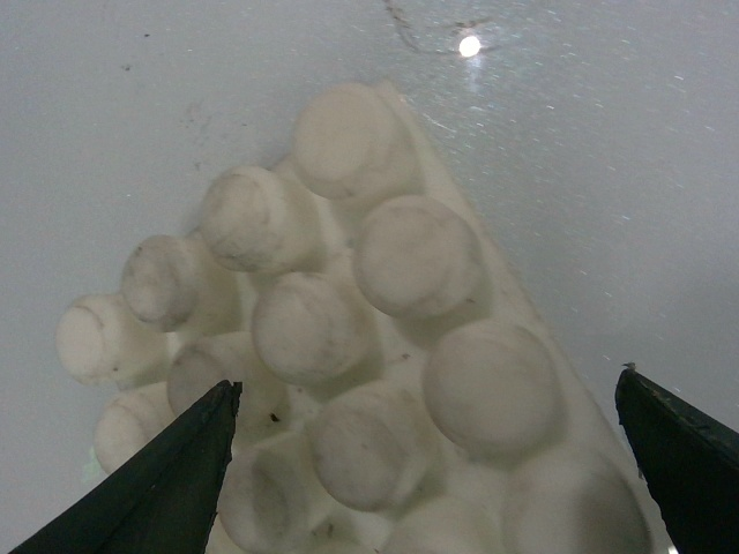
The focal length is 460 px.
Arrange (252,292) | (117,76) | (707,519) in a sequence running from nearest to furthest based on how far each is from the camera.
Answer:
(707,519) → (252,292) → (117,76)

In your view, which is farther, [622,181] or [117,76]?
[117,76]

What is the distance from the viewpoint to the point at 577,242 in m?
0.115

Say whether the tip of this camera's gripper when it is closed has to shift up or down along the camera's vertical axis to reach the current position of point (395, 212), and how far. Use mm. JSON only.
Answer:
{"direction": "up", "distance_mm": 38}

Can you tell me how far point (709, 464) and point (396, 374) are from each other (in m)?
0.064

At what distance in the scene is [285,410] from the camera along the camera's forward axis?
123mm

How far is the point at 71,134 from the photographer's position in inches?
7.15

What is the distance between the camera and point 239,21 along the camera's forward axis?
149 mm

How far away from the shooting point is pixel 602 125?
11.3 centimetres

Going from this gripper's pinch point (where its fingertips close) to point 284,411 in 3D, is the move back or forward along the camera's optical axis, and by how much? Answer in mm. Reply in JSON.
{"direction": "forward", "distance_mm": 23}

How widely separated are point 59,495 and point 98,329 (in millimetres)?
107

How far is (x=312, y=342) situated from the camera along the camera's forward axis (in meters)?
0.109

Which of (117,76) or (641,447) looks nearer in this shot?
(641,447)

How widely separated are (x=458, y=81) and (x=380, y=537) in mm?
121

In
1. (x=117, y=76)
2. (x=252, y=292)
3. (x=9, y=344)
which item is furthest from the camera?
(x=9, y=344)

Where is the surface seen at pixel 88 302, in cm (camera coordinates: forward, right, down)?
(13.9, -8.6, 0.6)

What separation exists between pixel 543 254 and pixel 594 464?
2.00 inches

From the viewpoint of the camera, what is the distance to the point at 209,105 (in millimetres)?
155

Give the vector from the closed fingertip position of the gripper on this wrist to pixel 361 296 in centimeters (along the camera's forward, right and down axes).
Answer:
(1.6, -1.0, -1.9)

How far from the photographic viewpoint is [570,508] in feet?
0.292

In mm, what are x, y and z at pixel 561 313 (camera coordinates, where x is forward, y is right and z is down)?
(116, 48, 8)

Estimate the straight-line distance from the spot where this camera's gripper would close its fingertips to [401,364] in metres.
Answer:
0.014

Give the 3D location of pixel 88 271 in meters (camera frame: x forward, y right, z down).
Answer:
(0.178, -0.110, -0.004)

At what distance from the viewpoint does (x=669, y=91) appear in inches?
4.23

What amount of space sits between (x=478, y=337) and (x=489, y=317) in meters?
0.015

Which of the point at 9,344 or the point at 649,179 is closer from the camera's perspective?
the point at 649,179

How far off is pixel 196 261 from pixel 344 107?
0.187 feet
